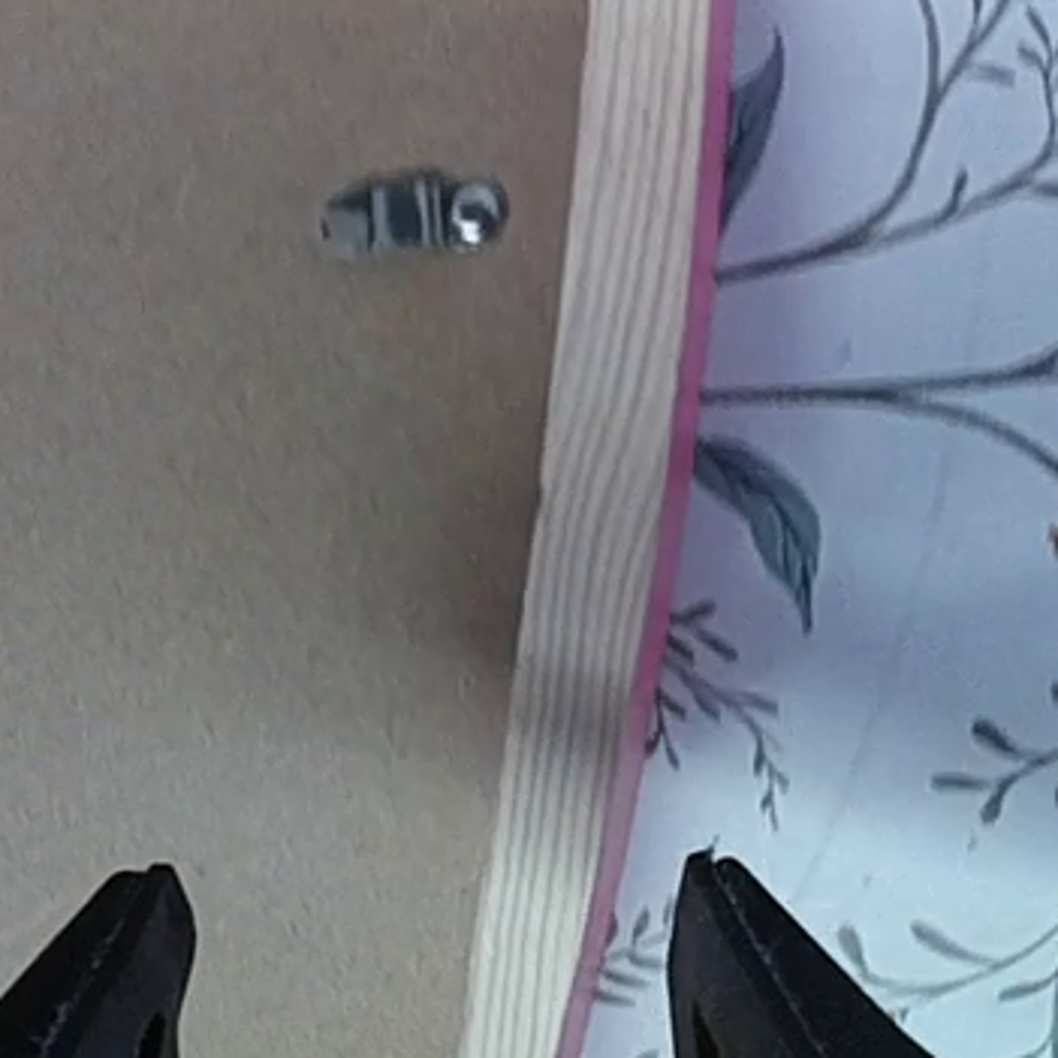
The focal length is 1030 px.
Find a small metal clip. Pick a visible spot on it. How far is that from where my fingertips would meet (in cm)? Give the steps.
Where the fingertips would meet: pixel (422, 920), depth: about 9.3 cm
Small metal clip: pixel (408, 209), depth: about 13.8 cm
Ahead = object depth - fingertip depth = 13.8 - 9.3 = 4.5 cm
Right of the fingertips: about -0.1 cm
Down from the fingertips: about -7.7 cm
Total distance = sqrt(ahead^2 + right^2 + down^2) = sqrt(4.5^2 + (-0.1)^2 + (-7.7)^2) = 8.9 cm
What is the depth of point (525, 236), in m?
0.134
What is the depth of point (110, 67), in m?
0.162
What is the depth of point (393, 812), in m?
0.140
